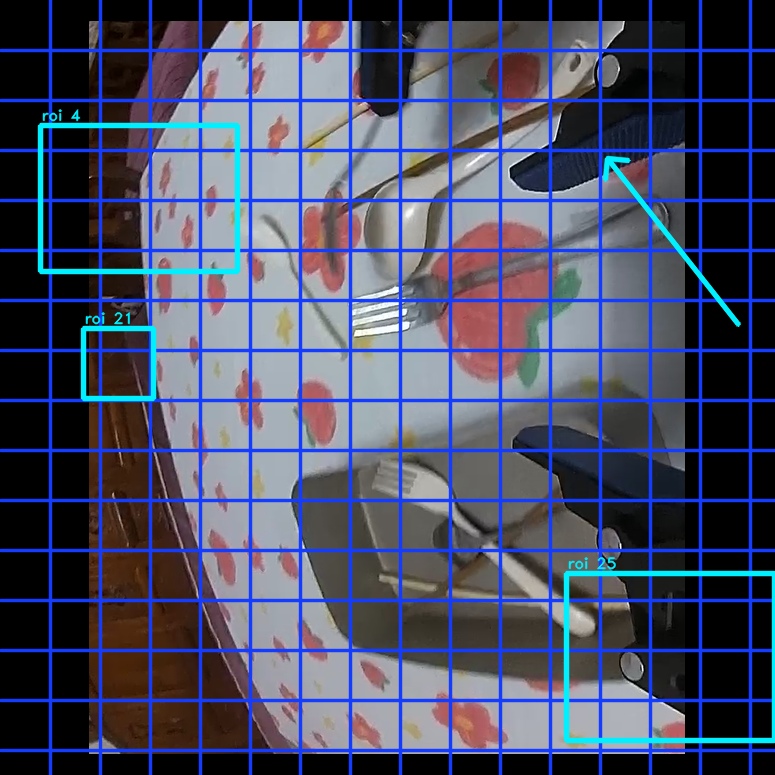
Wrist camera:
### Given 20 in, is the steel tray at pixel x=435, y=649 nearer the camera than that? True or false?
true

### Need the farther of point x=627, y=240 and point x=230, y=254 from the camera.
point x=230, y=254

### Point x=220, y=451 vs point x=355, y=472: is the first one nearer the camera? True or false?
false

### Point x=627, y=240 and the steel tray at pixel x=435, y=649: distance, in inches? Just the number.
9.2

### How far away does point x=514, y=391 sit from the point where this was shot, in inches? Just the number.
8.5

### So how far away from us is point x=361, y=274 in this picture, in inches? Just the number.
11.0

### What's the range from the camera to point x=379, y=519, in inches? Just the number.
11.8

